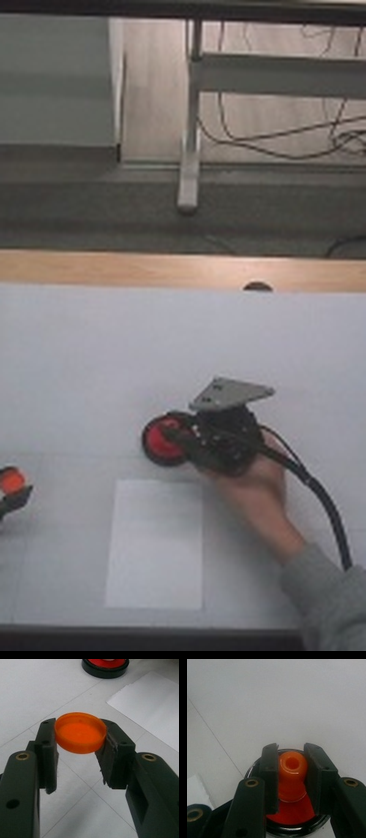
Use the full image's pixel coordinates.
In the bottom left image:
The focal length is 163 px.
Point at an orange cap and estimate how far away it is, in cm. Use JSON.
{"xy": [79, 732], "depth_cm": 10.1}
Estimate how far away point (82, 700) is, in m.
0.206
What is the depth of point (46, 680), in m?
0.225
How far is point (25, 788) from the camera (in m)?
0.060
